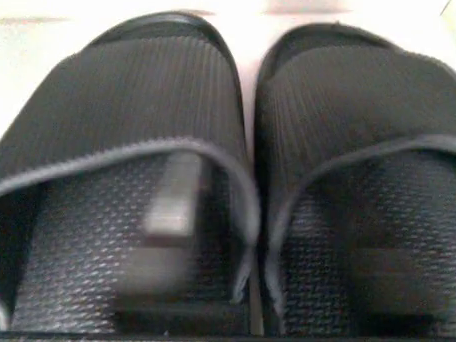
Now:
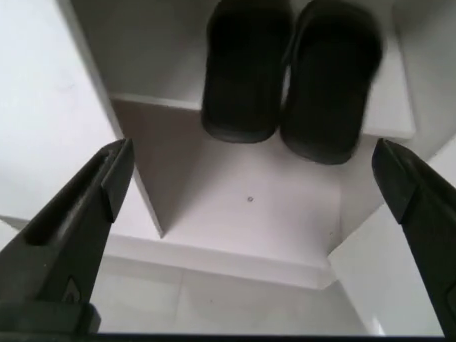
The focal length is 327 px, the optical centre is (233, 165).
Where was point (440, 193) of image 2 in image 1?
on the gripper
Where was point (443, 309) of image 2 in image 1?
on the gripper
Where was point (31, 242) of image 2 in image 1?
on the gripper
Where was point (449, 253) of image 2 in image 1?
on the gripper
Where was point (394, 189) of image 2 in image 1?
on the gripper
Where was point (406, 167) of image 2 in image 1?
on the gripper
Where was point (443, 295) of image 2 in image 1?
on the gripper
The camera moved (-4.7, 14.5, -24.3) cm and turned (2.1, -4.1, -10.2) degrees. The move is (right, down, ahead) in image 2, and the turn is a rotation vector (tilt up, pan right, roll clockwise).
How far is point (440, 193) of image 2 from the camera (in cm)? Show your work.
Same point in image 1: it moves with the camera, so can't triangulate
Estimated depth ≈ 9.1 cm
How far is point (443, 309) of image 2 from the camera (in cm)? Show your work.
Same point in image 1: it moves with the camera, so can't triangulate
Estimated depth ≈ 8.7 cm
